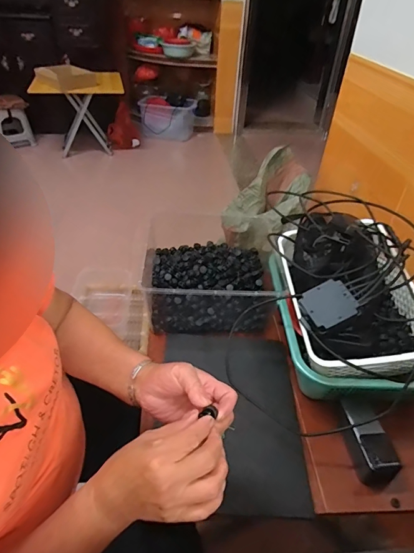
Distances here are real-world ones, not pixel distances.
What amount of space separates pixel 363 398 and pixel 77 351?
0.500 m

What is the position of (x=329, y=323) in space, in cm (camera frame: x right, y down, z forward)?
(19.8, 7.6, 61.2)

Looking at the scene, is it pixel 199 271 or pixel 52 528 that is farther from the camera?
pixel 199 271

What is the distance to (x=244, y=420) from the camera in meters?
0.686

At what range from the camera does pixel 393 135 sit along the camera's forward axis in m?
0.886

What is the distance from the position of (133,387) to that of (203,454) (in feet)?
0.510

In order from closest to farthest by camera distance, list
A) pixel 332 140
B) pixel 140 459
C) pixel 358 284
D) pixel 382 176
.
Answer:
pixel 140 459 → pixel 358 284 → pixel 382 176 → pixel 332 140

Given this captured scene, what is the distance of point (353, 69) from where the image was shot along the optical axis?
40.45 inches

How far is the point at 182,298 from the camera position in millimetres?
824

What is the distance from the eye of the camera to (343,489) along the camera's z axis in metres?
0.601

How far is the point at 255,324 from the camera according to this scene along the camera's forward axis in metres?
0.831

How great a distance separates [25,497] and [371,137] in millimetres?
1044

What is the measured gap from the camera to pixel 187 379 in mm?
448

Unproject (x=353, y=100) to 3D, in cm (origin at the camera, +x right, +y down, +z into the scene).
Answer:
(41.0, -49.1, 105.7)

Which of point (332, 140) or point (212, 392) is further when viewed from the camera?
point (332, 140)

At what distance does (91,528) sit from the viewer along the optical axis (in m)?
0.373

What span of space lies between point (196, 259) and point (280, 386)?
33.3cm

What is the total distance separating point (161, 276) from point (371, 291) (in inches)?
17.46

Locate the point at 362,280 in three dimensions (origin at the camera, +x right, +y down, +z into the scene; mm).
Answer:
(270, 7, 659)

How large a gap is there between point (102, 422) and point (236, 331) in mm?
331

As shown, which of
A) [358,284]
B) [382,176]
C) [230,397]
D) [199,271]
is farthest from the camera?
[382,176]

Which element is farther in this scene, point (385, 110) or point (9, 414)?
point (385, 110)

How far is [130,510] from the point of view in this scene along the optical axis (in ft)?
1.230
